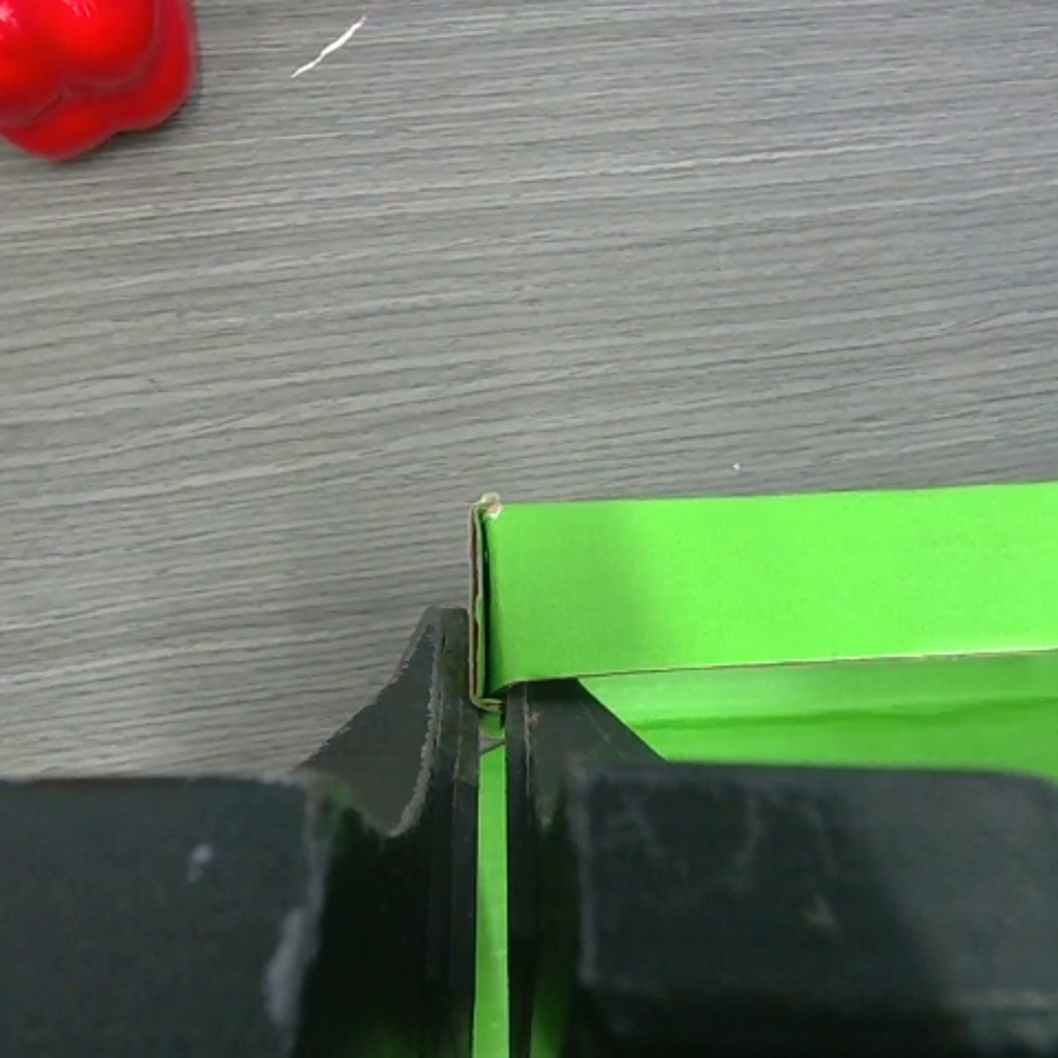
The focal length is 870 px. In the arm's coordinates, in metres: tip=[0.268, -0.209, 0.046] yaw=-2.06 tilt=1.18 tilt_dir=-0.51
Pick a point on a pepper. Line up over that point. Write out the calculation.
Pepper: at (62, 76)
Where the gripper would land: (489, 639)
Gap right in the image ≈ -0.087 m
Gap up in the image ≈ 0.113 m
Image right, in the arm's axes = (cos(yaw), sin(yaw)) = (cos(-2.06), sin(-2.06)) = (-0.470, -0.883)
Image up, in the arm's axes = (-sin(yaw), cos(yaw)) = (0.883, -0.470)
Move = gap right × image right + gap up × image up = -0.087 × (-0.470, -0.883) + 0.113 × (0.883, -0.470) = (0.141, 0.024) m
Goal = tip + move = (0.268, -0.209) + (0.141, 0.024) = (0.409, -0.185) m
Length of the move = √(0.141² + 0.024²) = 0.143 m
Lined up already (within 0.02 m)? 0.143 ≥ 0.02, so no
